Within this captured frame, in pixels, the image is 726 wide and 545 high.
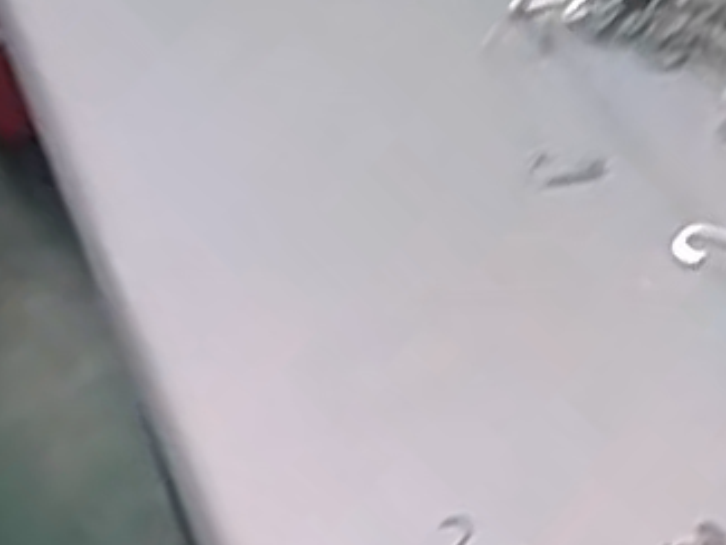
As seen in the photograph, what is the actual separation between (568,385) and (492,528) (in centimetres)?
7.2

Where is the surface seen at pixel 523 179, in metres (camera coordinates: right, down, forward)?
(0.073, -0.042, 0.627)

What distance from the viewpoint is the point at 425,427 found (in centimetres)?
53.4

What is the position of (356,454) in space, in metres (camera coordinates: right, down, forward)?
(-0.002, 0.069, 0.530)

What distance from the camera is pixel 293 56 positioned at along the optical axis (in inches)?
29.16

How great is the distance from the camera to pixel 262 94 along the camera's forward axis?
0.736m

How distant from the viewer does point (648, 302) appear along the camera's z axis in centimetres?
57.0

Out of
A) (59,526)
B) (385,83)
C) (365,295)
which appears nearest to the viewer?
(365,295)

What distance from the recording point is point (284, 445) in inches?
21.12

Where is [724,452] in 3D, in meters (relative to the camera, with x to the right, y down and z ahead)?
(0.136, 0.068, 0.511)

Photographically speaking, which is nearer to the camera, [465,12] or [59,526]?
[465,12]

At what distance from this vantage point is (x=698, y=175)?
61.0cm

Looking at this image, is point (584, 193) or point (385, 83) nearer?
point (584, 193)

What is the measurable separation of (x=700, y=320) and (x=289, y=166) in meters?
0.226

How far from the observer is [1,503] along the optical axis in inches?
62.09

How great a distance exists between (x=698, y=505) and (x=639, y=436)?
0.037m

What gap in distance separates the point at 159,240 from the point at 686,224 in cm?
25.1

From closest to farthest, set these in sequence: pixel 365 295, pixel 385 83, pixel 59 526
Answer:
1. pixel 365 295
2. pixel 385 83
3. pixel 59 526

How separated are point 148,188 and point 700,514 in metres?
0.345

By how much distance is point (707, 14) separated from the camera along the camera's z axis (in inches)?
26.24

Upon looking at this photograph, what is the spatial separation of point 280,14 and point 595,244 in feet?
0.837

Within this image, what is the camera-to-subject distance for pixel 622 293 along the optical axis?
1.881ft

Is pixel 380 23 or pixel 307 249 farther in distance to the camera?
pixel 380 23
